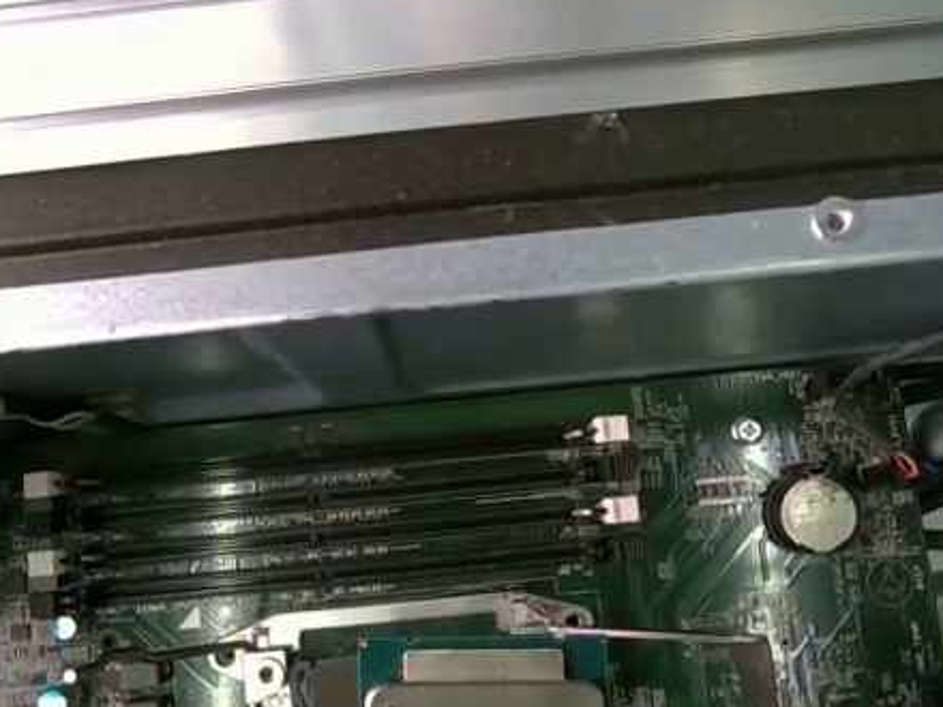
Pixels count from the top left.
Operator: If the robot turns its camera a little to the left, does the coin battery at <811, 508> move toward the middle of the view?
Robot: no
Operator: Of two statements, 'the thin locking lever is left of the centre' and 'the thin locking lever is right of the centre', which is true, the first or the second?
Robot: the second
Operator: If the coin battery at <811, 508> were nudged slightly rightward in the image, would it get farther sideways from the thin locking lever?
Robot: yes
Operator: Treating the image as a 2D array with row 0 at the bottom, is the thin locking lever in a higher-numbered row than the coin battery at <811, 508>?
Robot: no
